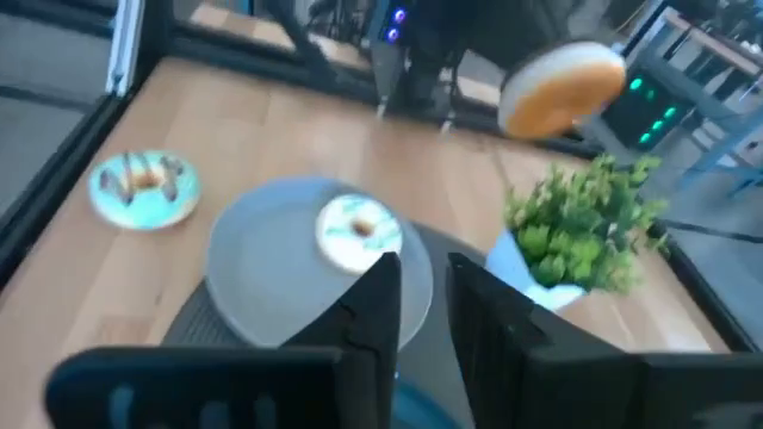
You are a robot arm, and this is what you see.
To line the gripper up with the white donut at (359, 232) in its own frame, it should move 32 millimetres left and 90 millimetres down.
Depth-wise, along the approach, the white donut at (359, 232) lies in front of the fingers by 244 millimetres.
